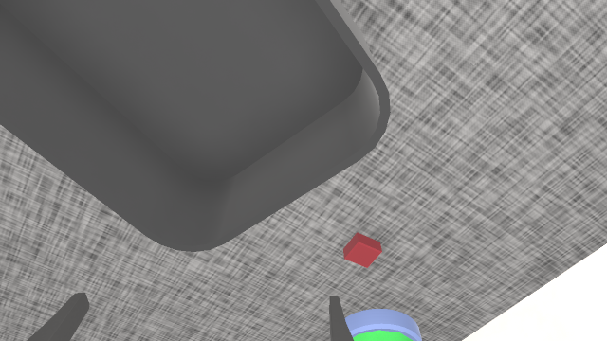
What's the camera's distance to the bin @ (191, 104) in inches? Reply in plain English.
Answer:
As far as I can tell, the bin @ (191, 104) is 10.6 inches from the camera.
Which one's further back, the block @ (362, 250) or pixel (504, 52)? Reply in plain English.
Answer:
Seen from the camera, of the block @ (362, 250) and pixel (504, 52) the further one is the block @ (362, 250).
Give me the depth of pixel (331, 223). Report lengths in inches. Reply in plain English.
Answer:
Looking through the camera, pixel (331, 223) is about 12.9 inches away.
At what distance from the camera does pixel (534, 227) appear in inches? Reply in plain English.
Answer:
The distance from the camera to pixel (534, 227) comes out to 12.9 inches.
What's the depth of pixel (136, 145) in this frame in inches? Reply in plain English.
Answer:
Along the camera's viewing axis, pixel (136, 145) is 10.5 inches out.
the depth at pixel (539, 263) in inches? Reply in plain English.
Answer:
In this image, the depth of pixel (539, 263) is roughly 13.8 inches.
